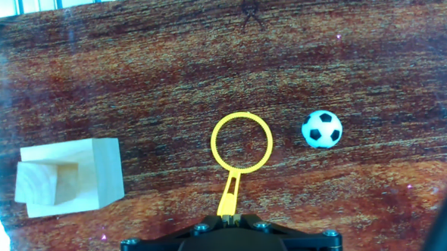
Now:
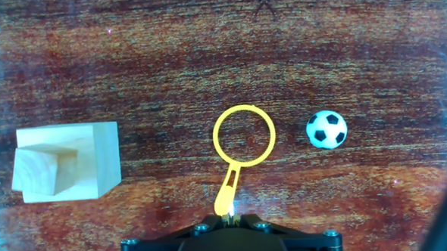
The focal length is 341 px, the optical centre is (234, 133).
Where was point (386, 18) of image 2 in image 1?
[371, 18]
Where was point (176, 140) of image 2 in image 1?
[176, 152]
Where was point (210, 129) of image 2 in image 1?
[208, 139]
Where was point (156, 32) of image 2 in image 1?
[151, 51]
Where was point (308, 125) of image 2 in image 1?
[303, 126]
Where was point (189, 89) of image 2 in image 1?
[185, 102]
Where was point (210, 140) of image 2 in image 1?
[208, 149]
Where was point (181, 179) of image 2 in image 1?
[183, 190]
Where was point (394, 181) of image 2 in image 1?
[398, 178]
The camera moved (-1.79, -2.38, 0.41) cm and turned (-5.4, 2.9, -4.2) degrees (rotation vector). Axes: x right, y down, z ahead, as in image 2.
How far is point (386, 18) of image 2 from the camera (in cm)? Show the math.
Same point in image 1: (371, 18)
Lens distortion: small
Without the rotation = (371, 18) rotated by (5.4, -2.9, 4.2) degrees = (365, -6)
Disparity in y = -6 - 18 = -24 px
Pixels from centre = -6 - 133 = -139 px
Depth = (focal length * move down - pixels from centre * move ahead) / disparity = (341 * (-2.38) - (-139) * 0.41) / (-24) = (-811.58 - (-56.99)) / (-24) = -754.59 / (-24) = 31.4 cm
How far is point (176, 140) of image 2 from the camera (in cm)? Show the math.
Same point in image 1: (176, 152)
Lens distortion: small
Without the rotation = (176, 152) rotated by (5.4, -2.9, 4.2) degrees = (158, 115)
Disparity in y = 115 - 140 = -25 px
Pixels from centre = 115 - 133 = -18 px
Depth = (focal length * move down - pixels from centre * move ahead) / disparity = (341 * (-2.38) - (-18) * 0.41) / (-25) = (-811.58 - (-7.38)) / (-25) = -804.2 / (-25) = 32.2 cm
